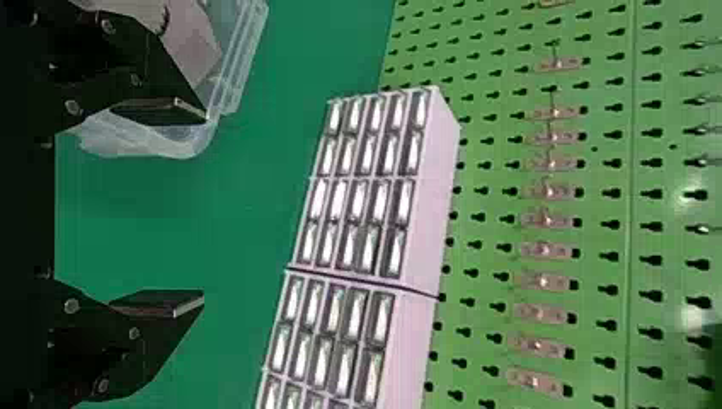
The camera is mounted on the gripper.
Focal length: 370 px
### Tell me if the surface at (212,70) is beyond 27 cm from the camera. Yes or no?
yes

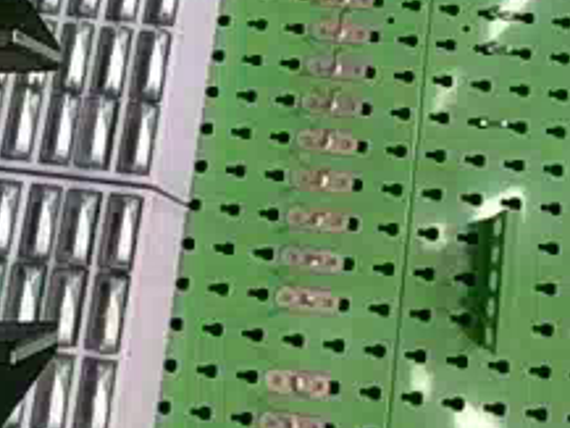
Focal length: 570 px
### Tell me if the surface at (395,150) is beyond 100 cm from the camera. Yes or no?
no

